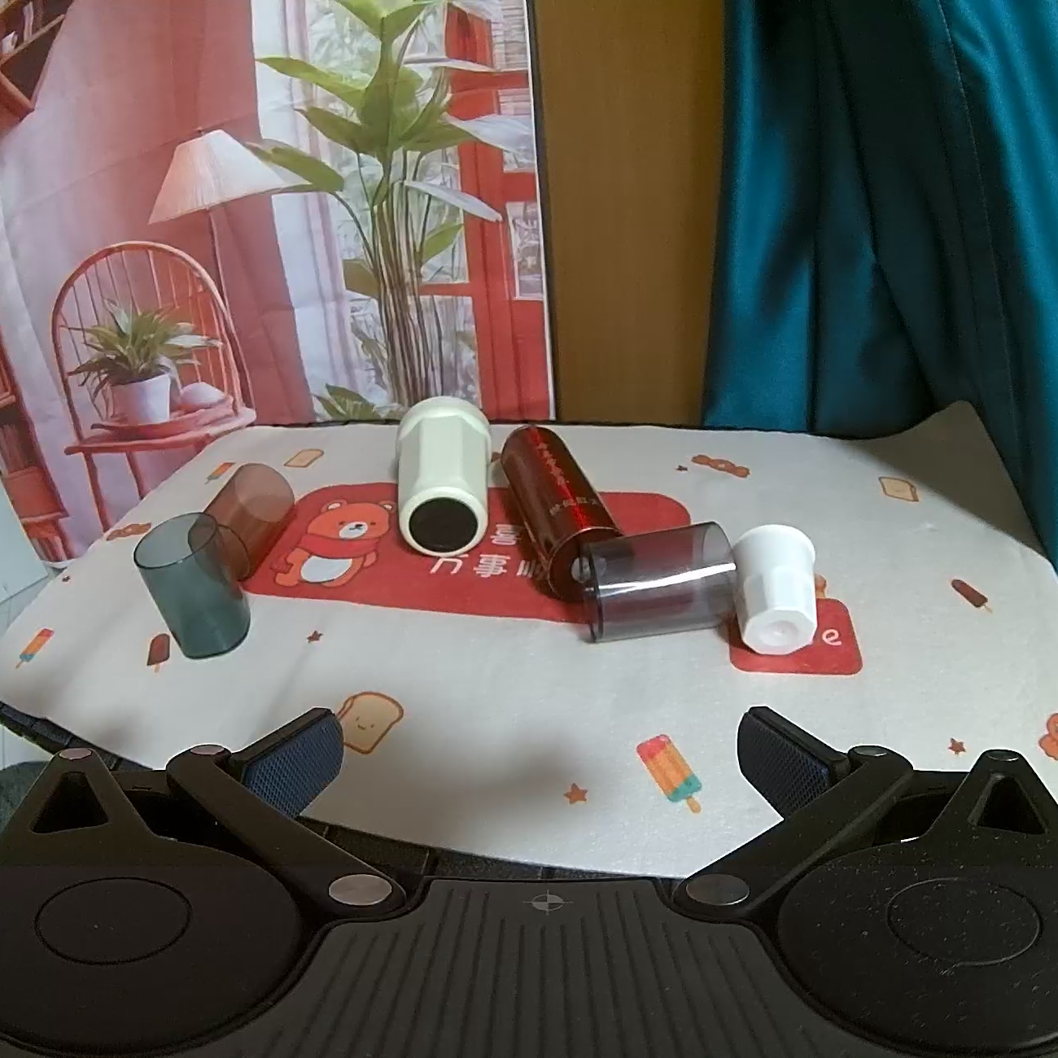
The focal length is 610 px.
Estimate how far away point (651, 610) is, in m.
0.367
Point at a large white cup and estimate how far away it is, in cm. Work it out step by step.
Pixel: (439, 480)
Endpoints: (396, 477), (488, 477)
Apparent size = 488 - 396 = 92 px
Real size ≈ 7.4 cm
Depth = focal length * real size / apparent size = 610 * 7.4 / 92 = 49.1 cm
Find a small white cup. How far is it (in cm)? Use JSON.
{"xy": [775, 598], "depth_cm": 34.9}
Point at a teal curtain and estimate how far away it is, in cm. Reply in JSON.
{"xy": [894, 203], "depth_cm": 38.7}
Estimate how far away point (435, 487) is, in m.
0.442
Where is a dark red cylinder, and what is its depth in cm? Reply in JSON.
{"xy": [560, 505], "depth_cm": 42.7}
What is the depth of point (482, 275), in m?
0.780
